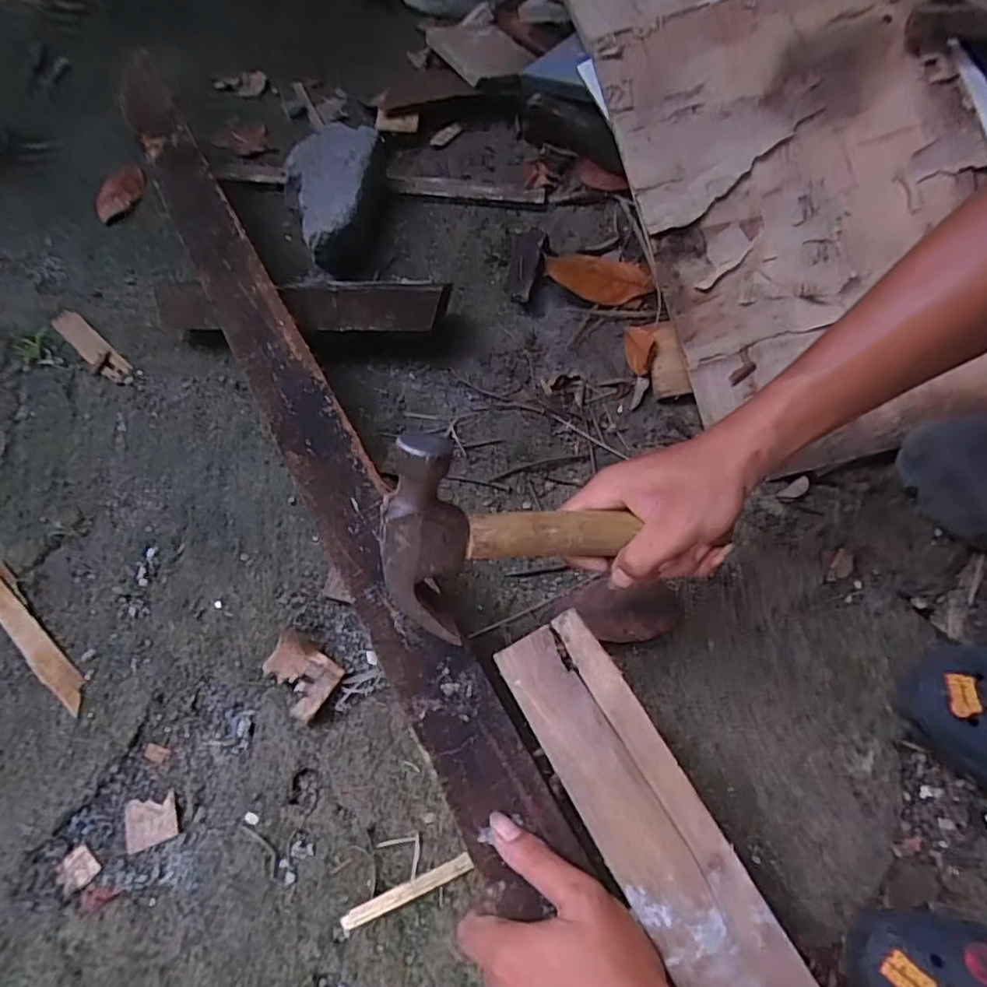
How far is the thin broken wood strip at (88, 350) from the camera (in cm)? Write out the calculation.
Edge pixels: (58, 315), (127, 383)
Physical size ≈ 10.7 cm
Size in pixels = √((127 − 58)² + (383 − 315)²) = 97 px
Focal length ≈ 600 px
Depth = focal length × physical size ÷ size in pixels = 600 × 10.7 ÷ 97 = 66.2 cm
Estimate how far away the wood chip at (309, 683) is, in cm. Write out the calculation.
Edge pixels: (271, 652), (328, 699)
Physical size ≈ 6.0 cm
Size in pixels = √((328 − 271)² + (699 − 652)²) = 74 px
Depth = focal length × physical size ÷ size in pixels = 600 × 6.0 ÷ 74 = 48.6 cm
